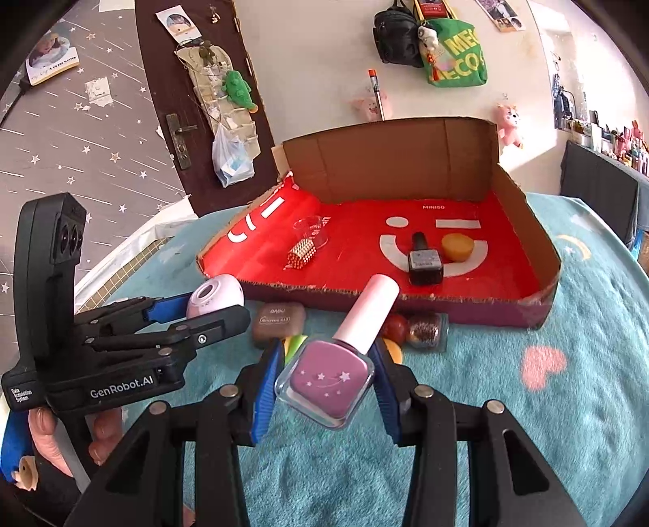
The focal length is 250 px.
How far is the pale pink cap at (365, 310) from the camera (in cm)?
11.8
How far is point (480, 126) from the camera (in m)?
0.254
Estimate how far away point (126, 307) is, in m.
0.148
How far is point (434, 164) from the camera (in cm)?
32.8
